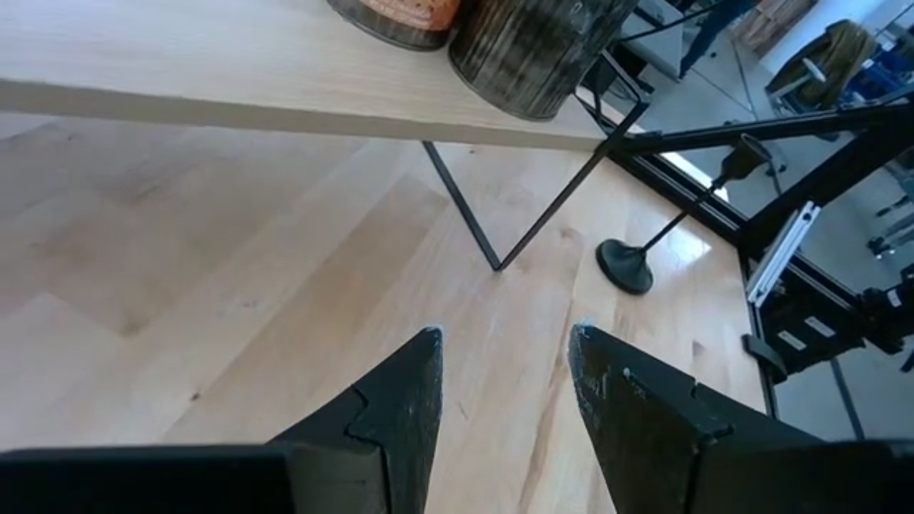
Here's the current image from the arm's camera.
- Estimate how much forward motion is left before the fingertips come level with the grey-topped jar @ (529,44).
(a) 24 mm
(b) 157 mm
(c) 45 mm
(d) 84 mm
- (b) 157 mm
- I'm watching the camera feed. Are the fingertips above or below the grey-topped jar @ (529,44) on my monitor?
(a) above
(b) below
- (b) below
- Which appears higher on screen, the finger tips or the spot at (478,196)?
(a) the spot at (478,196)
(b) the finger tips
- (a) the spot at (478,196)
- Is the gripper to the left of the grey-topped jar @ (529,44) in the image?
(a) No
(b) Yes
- (b) Yes
